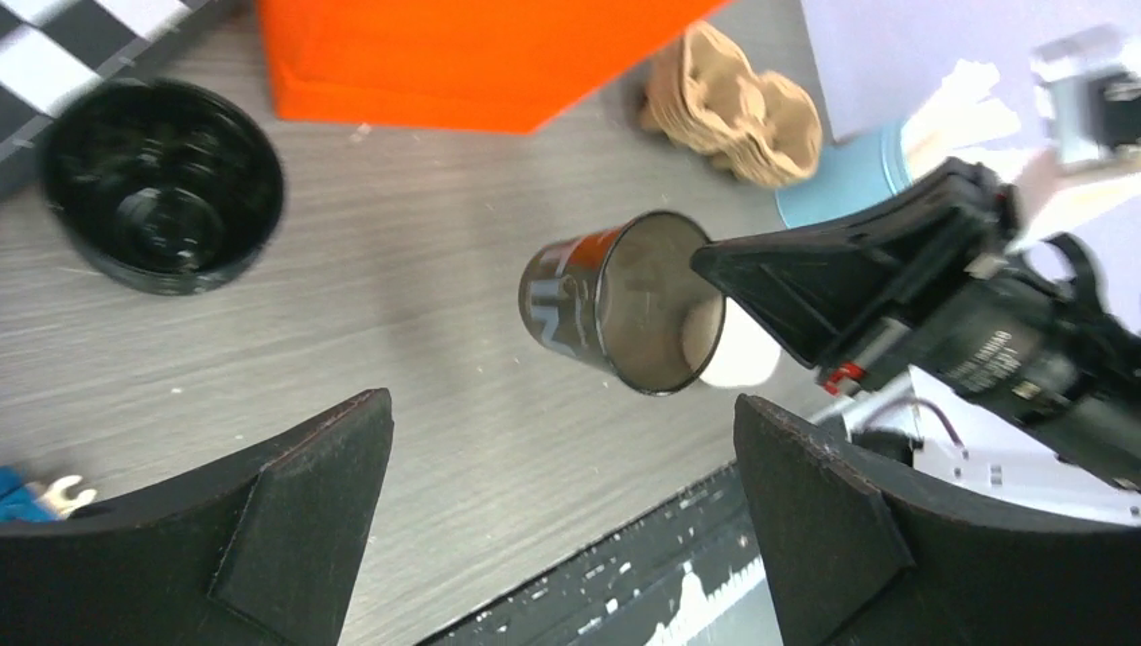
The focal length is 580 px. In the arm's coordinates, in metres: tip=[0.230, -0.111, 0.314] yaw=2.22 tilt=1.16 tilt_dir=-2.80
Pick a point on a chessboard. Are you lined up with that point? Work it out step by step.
Chessboard: pixel (77, 43)
Where the gripper would land if lowered vertically: (316, 422)
Offset right in the image ≈ -0.150 m
Offset up in the image ≈ 0.208 m
Image right, in the arm's axes = (cos(yaw), sin(yaw)) = (cos(2.22), sin(2.22)) = (-0.605, 0.797)
Image up, in the arm's axes = (-sin(yaw), cos(yaw)) = (-0.797, -0.605)
Move = offset right · image right + offset up · image up = -0.150 · (-0.605, 0.797) + 0.208 · (-0.797, -0.605) = (-0.075, -0.245) m
New position = tip + move = (0.230, -0.111) + (-0.075, -0.245) = (0.155, -0.356) m
Distance to move = √((-0.075)² + (-0.245)²) = 0.256 m
Lined up (within 0.02 m)? 0.256 ≥ 0.02, so no
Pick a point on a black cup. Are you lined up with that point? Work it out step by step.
Black cup: pixel (164, 182)
Where the gripper would land if lowered vertically: (316, 422)
Offset right in the image ≈ -0.100 m
Offset up in the image ≈ 0.122 m
Image right, in the arm's axes = (cos(yaw), sin(yaw)) = (cos(2.22), sin(2.22)) = (-0.605, 0.797)
Image up, in the arm's axes = (-sin(yaw), cos(yaw)) = (-0.797, -0.605)
Move = offset right · image right + offset up · image up = -0.100 · (-0.605, 0.797) + 0.122 · (-0.797, -0.605) = (-0.037, -0.154) m
New position = tip + move = (0.230, -0.111) + (-0.037, -0.154) = (0.193, -0.265) m
Distance to move = √((-0.037)² + (-0.154)²) = 0.158 m
Lined up (within 0.02 m)? 0.158 ≥ 0.02, so no
